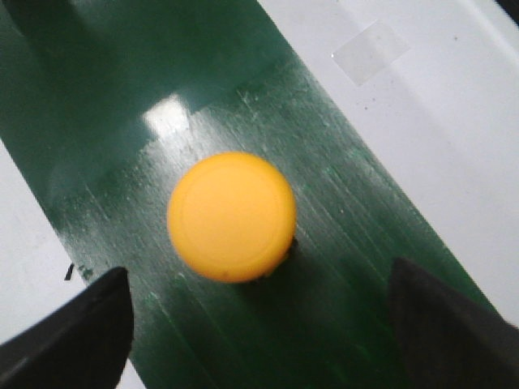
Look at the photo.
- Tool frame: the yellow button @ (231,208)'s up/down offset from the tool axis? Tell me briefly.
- Just 0.026 m up.
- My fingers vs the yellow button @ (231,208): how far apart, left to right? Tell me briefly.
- 0.010 m to the left, more or less.
